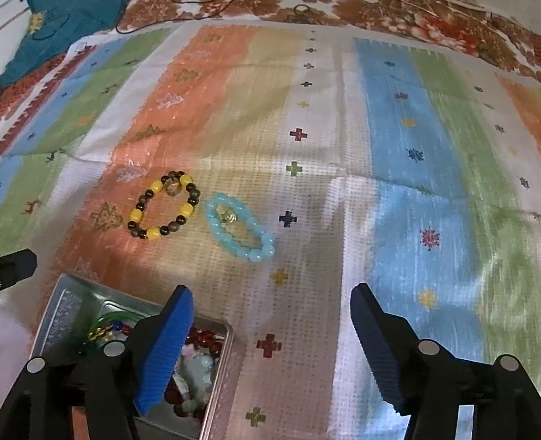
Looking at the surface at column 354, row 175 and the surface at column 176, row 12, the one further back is the surface at column 176, row 12.
